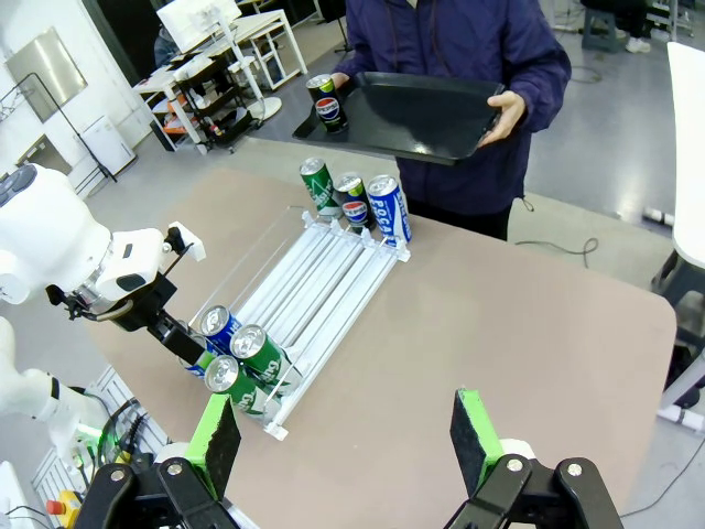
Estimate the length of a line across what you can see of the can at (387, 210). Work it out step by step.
True size ≈ 4.9 cm
Opposite edges: (374, 214), (403, 206)
Size in the image = √((403 - 374)² + (214 - 206)²) = 30 px
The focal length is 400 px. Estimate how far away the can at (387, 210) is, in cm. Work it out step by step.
Depth = focal length × true size / size in the image = 400 × 4.9 / 30 = 65.3 cm
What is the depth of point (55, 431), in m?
0.641
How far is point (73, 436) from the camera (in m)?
0.652
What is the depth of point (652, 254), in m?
1.318
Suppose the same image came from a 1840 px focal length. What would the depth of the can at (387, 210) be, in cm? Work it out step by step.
Depth = focal length × true size / size in the image = 1840 × 4.9 / 30 = 300.5 cm
